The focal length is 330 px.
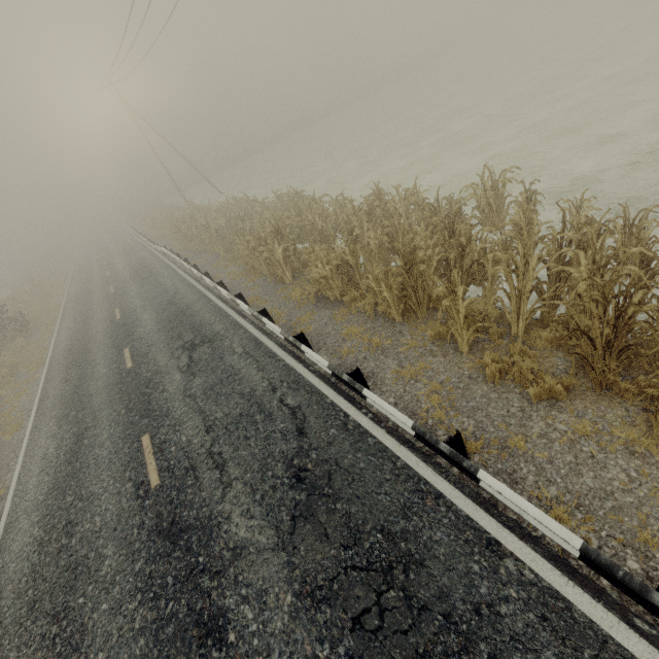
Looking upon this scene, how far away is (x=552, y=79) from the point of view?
20.7 metres

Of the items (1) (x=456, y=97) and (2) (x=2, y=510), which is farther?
(1) (x=456, y=97)

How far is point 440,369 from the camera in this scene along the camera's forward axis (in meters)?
6.19

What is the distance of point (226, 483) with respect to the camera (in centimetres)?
580

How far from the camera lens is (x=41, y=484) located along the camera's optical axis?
317 inches

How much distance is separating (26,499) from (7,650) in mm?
3669

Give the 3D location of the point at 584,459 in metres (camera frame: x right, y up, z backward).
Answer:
(3.25, -1.66, -4.20)

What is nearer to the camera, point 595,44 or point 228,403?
point 228,403

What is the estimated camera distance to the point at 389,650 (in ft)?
11.1

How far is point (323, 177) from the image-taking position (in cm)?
2505

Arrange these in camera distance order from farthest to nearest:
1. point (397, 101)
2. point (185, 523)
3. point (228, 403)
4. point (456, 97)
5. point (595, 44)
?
point (397, 101) → point (456, 97) → point (595, 44) → point (228, 403) → point (185, 523)

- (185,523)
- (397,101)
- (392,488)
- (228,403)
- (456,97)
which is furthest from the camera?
(397,101)

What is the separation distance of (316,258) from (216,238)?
9946 millimetres

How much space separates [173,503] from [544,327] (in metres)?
7.45

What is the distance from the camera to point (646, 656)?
9.23ft

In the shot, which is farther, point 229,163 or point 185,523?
point 229,163

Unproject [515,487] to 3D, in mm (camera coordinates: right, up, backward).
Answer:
(2399, -2041, -4254)
